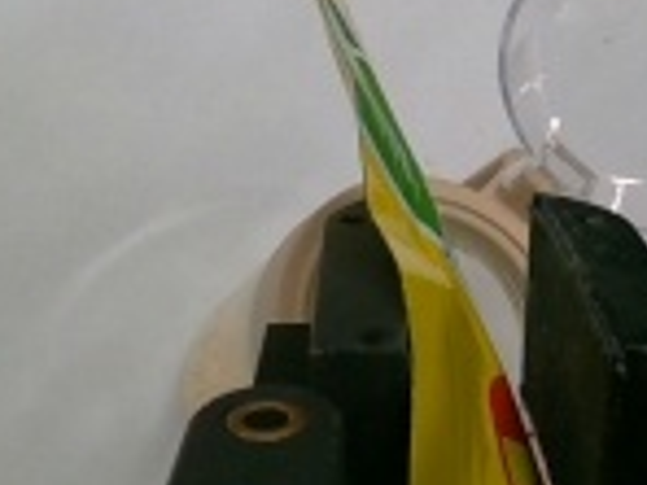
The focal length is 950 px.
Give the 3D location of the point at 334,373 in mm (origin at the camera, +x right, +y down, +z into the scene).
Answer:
(1, 11, 82)

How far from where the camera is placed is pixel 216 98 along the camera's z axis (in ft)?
1.061

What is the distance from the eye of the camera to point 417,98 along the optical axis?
1.151ft

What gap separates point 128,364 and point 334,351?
21.5 cm

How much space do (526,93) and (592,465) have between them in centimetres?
14.8

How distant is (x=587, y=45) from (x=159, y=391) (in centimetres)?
16.0

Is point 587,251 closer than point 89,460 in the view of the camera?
Yes

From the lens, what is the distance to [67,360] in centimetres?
28.1

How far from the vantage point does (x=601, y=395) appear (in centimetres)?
7.7

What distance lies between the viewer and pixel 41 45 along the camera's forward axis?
12.13 inches

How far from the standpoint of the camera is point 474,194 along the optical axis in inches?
9.18

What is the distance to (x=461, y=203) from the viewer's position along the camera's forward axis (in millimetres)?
231

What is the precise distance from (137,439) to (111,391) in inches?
0.64

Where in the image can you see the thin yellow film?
[439,395]

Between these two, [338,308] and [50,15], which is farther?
[50,15]

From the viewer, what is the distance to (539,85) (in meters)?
0.213

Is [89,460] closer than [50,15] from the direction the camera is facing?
Yes

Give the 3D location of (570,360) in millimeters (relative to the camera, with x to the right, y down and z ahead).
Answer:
(23, 11, 86)
